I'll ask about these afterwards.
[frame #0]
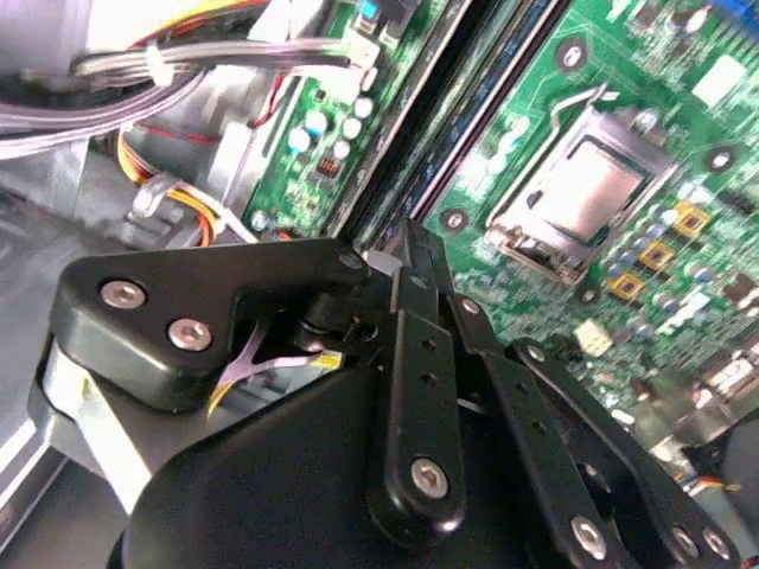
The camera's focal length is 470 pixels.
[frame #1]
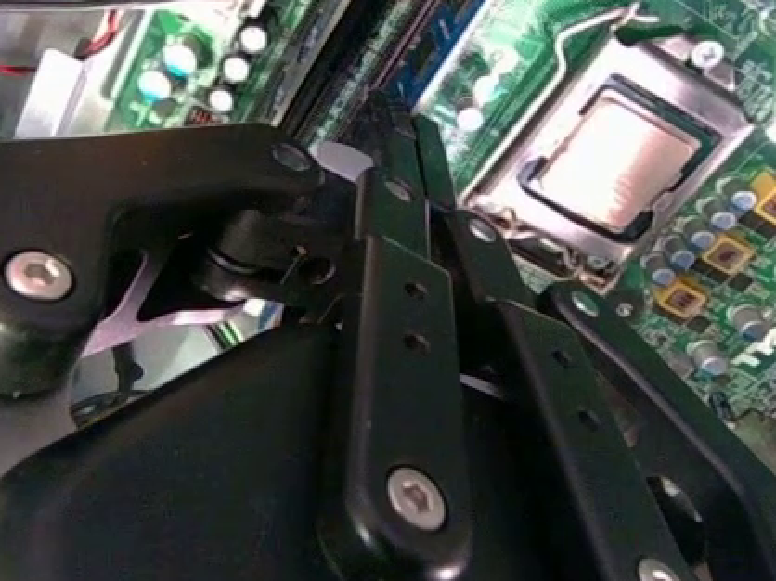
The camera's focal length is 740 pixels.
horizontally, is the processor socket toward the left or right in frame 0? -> right
